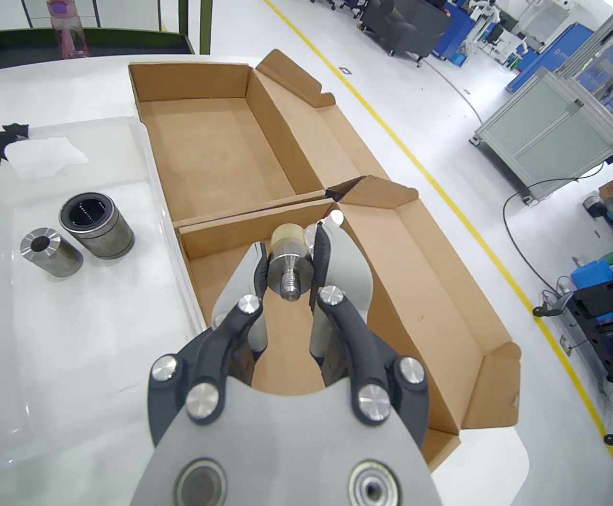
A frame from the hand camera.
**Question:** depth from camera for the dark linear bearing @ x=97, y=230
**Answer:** 0.2 metres from the camera.

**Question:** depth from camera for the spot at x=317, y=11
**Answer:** 2.8 metres from the camera.

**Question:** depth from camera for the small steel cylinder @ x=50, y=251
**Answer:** 0.2 metres from the camera.

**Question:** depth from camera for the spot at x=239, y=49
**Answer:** 1.8 metres from the camera.

